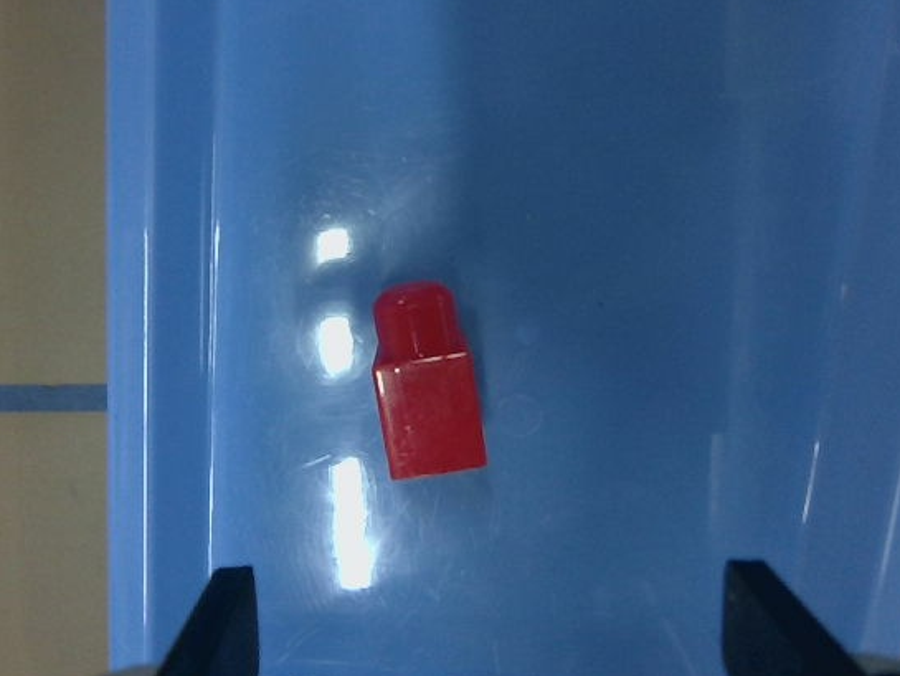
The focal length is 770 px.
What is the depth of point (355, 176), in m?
0.250
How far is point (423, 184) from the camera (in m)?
0.251
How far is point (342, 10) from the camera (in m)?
0.241
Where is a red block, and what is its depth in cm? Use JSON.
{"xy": [423, 367], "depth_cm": 23.1}
